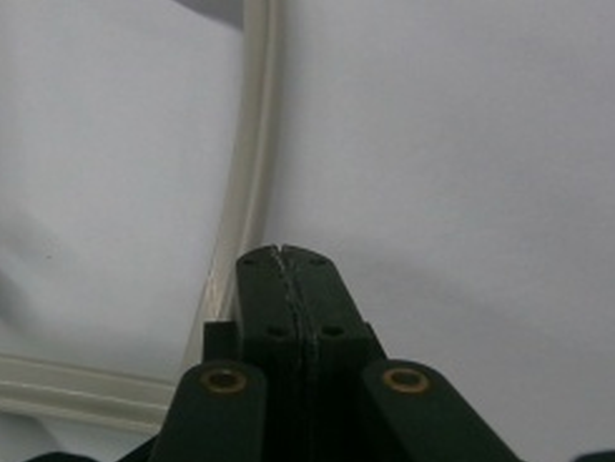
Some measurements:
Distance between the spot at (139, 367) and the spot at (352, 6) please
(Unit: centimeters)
10.0 cm
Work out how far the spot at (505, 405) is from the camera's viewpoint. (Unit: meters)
0.107 m
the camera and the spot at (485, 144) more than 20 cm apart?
no
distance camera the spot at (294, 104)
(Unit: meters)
0.131 m
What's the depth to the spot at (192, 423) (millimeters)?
54 mm
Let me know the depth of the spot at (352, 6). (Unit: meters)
0.140 m
